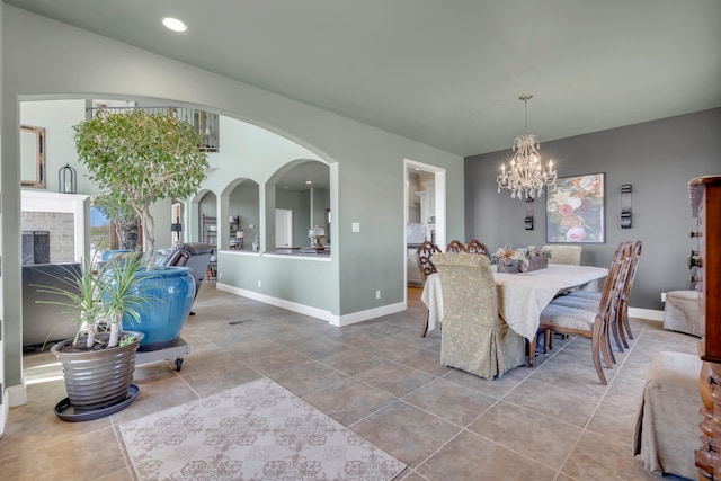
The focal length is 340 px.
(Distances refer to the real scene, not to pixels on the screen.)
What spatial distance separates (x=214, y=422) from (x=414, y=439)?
3.99 feet

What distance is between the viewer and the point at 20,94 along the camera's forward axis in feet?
7.50

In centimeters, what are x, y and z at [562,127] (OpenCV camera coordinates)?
(286, -159, 476)

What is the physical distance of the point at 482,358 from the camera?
2.68 m

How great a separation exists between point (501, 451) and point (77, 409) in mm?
2594

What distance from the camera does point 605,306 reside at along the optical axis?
2654mm

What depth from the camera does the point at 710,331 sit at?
923mm

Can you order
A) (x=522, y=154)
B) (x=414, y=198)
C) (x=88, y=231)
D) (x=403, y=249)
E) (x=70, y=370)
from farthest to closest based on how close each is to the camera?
(x=414, y=198), (x=88, y=231), (x=403, y=249), (x=522, y=154), (x=70, y=370)

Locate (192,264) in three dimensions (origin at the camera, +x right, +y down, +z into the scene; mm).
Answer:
(-2256, 317, 4512)

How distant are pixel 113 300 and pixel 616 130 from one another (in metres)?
6.22

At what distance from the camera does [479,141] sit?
5.41 meters

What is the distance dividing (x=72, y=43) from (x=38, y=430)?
2.63m

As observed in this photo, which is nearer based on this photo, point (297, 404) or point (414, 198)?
point (297, 404)

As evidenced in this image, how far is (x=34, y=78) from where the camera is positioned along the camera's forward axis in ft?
7.63

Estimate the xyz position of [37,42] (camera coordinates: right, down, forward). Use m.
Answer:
(-2.24, -1.38, 2.34)

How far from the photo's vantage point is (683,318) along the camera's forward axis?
385 cm

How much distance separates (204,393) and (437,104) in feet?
12.1

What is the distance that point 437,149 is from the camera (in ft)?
19.3

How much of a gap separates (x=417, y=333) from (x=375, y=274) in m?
1.13

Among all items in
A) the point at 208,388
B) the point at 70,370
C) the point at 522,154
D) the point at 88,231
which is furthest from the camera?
the point at 88,231

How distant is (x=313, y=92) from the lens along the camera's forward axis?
3.61m

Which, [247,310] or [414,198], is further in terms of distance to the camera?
[414,198]

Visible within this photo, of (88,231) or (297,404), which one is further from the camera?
(88,231)
